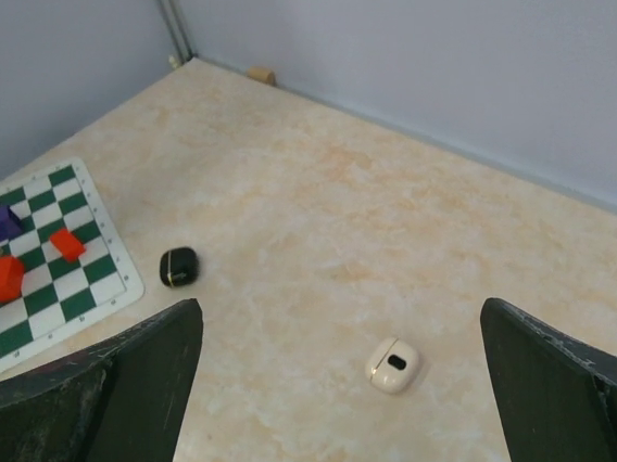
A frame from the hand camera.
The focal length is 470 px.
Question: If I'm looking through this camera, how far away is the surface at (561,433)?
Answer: approx. 0.088 metres

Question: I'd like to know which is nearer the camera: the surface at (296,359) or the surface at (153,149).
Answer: the surface at (296,359)

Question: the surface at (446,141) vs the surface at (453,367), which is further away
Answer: the surface at (446,141)

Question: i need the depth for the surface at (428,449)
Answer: approx. 0.412 metres

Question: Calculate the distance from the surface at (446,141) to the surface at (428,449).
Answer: approx. 0.444 metres

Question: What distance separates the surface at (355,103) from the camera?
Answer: approx. 0.774 metres

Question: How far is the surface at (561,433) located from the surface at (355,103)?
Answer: approx. 0.730 metres

